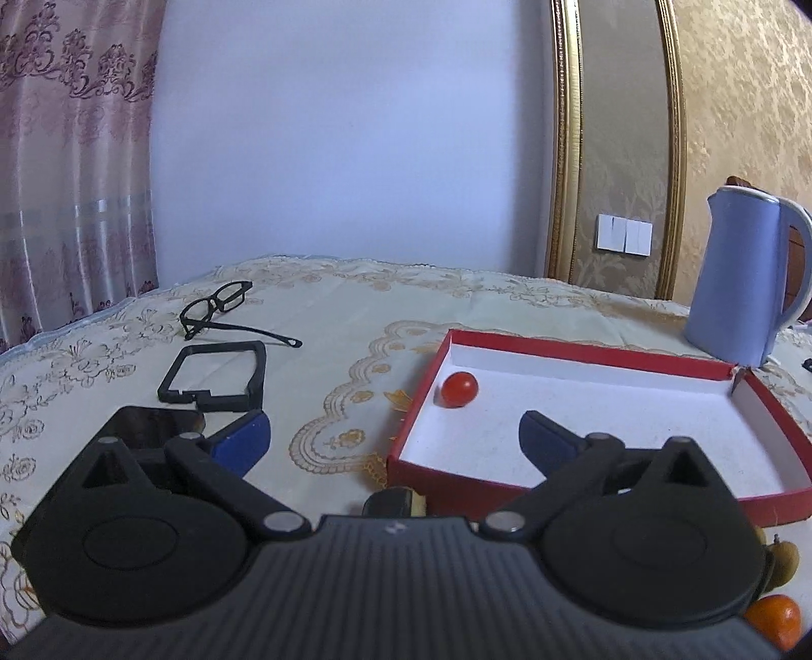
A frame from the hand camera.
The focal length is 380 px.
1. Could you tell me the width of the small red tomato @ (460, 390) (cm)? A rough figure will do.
3 cm or so.
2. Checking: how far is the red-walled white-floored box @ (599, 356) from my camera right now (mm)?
Estimated at 307 mm.
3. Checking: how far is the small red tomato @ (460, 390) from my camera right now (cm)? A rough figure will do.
Looks like 27 cm.
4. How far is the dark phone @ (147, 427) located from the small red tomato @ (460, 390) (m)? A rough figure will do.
About 0.23 m, straight-line.
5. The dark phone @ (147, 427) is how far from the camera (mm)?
The dark phone @ (147, 427) sits about 215 mm away.
